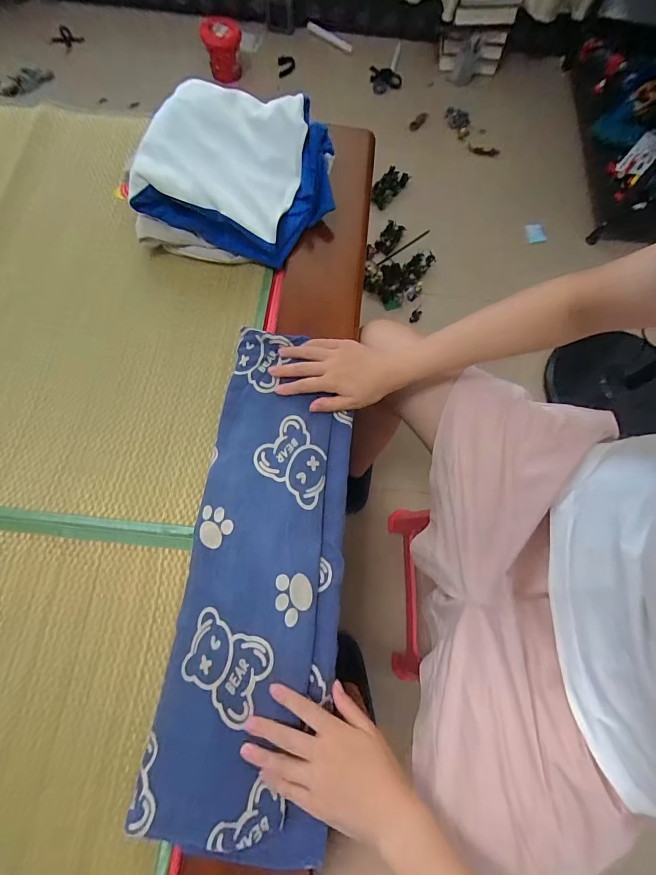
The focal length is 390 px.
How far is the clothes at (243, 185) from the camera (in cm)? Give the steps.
Edges: (129, 172), (330, 172)
Actual size ≈ 29.5 cm
Apparent size = 330 - 129 = 201 px
Depth = focal length · actual size / apparent size = 390 · 29.5 / 201 = 57.2 cm
